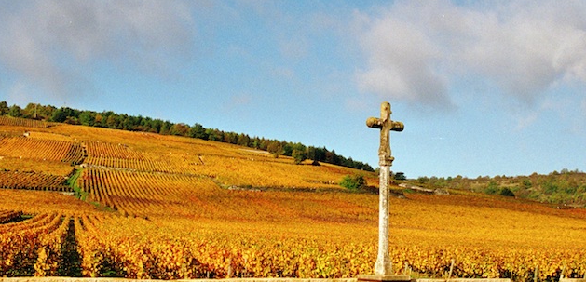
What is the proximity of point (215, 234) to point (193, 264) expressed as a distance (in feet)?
62.8

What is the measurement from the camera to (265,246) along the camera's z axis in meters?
29.6

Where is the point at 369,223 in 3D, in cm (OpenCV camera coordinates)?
(757, 821, 6038)

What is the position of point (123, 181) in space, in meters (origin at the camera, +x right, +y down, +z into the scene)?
(-21.41, 5.21, 78.70)

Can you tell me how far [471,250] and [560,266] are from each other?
18.2ft

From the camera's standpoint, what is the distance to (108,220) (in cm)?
4429

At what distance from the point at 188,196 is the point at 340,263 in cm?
5165

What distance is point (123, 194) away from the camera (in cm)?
6843

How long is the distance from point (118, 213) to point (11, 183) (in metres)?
20.8

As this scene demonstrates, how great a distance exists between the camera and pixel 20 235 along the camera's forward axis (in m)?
22.8

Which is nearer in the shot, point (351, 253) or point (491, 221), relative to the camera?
point (351, 253)

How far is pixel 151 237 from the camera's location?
29718 mm

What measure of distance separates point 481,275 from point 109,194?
49.7 metres

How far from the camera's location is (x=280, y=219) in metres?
58.5

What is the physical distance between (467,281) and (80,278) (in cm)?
738

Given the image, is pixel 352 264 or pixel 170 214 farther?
pixel 170 214

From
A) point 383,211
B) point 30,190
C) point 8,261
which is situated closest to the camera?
point 383,211

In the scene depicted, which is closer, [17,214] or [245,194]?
[17,214]

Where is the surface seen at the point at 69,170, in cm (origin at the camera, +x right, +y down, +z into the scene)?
(-2879, 387, 8054)

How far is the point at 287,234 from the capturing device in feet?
138

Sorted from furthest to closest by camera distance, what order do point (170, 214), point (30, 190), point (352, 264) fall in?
point (30, 190), point (170, 214), point (352, 264)

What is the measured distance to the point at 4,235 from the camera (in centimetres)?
2256

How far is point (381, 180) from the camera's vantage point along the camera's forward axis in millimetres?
11609
